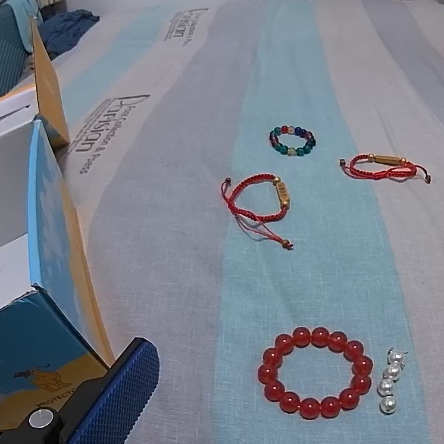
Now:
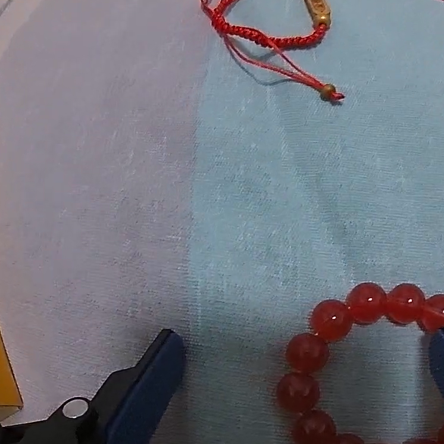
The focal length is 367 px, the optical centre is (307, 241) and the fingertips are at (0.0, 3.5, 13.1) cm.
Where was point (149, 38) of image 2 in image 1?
[195, 211]
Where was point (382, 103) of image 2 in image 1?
[314, 244]
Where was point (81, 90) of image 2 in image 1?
[160, 234]
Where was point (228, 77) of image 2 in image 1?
[237, 236]
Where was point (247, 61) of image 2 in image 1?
[246, 228]
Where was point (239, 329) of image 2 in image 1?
[241, 345]
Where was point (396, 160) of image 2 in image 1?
[318, 273]
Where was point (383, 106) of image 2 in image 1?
[314, 246]
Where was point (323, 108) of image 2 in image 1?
[283, 251]
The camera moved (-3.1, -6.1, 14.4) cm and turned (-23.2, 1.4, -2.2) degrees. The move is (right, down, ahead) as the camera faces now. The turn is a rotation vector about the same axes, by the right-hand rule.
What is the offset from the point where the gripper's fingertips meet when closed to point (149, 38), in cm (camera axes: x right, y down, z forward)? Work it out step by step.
In image 1: (195, 211)
Lens distortion: too large to triangulate
Depth by eye ≈ 15.4 cm
Right of the camera ≈ -8.1 cm
Down from the camera ≈ -10.4 cm
From the fingertips = (right, down, depth) − fingertips = (-8.1, -10.4, 15.4) − (0.0, 3.5, 13.1) = (-8.1, -13.9, 2.3) cm
Would closing now pinch that exact spot? no
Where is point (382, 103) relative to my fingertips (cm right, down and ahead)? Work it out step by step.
In image 1: (314, 244)
Lens distortion: significant, but it mostly cancels in the depth
Without the rotation = (314, 244) rotated by (23.2, -1.4, 2.2) degrees = (308, 87)
Disparity in x = 308 − 382 = -74 px
Pixels from centre = 308 − 307 = 1 px
Depth = (focal length × move right − pixels from centre × move ahead) / disparity = (367 × (-3.1) − 1 × 14.4) / (-74) = (-1137.7 − 14.4) / (-74) = -1152.1 / (-74) = 15.6 cm
Right of the camera ≈ 3.4 cm
Down from the camera ≈ -6.3 cm
From the fingertips = (right, down, depth) − fingertips = (3.4, -6.3, 15.6) − (0.0, 3.5, 13.1) = (3.4, -9.8, 2.5) cm
Would closing now pinch that exact spot? no
